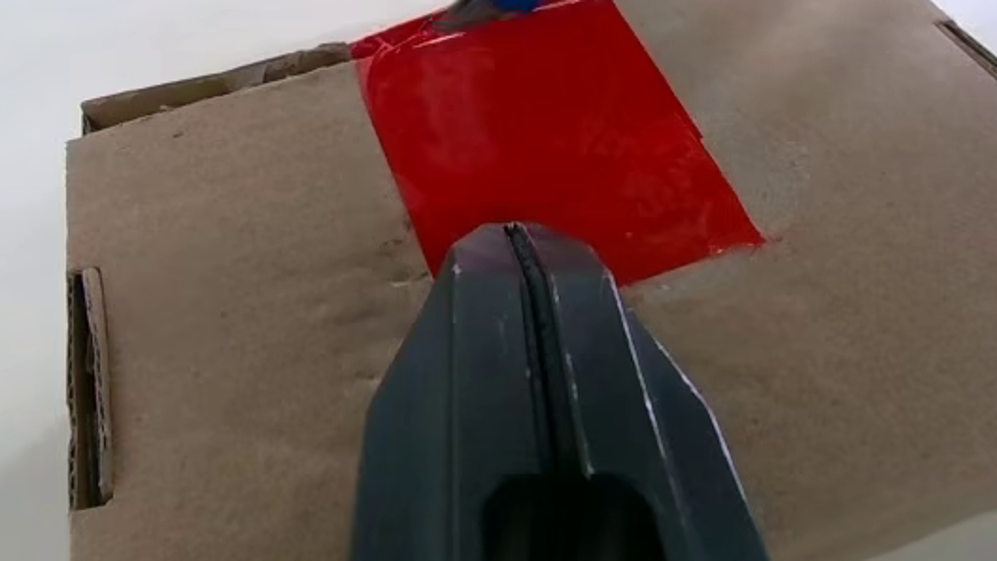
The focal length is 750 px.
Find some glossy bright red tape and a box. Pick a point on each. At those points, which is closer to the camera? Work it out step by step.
Glossy bright red tape: pixel (544, 118), depth: about 12.4 cm
Box: pixel (871, 348), depth: about 9.8 cm
Depths: 9.8 < 12.4
Closer to the camera: box
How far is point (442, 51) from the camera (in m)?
0.13
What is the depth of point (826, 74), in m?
0.13
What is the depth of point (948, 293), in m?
0.10
